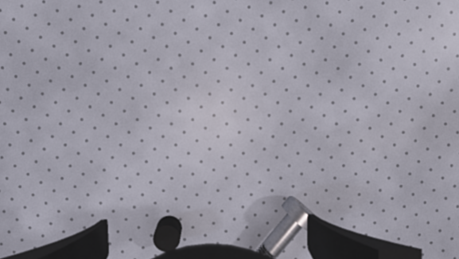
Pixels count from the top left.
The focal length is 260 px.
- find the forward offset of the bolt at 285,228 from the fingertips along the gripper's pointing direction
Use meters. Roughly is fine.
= 0.04
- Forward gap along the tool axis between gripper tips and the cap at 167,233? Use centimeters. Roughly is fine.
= 5
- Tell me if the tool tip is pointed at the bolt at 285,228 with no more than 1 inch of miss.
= no
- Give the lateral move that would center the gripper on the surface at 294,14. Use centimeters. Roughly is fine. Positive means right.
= +6
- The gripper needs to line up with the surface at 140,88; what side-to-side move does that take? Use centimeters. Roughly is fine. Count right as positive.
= -4
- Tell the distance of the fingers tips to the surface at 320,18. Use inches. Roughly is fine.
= 6
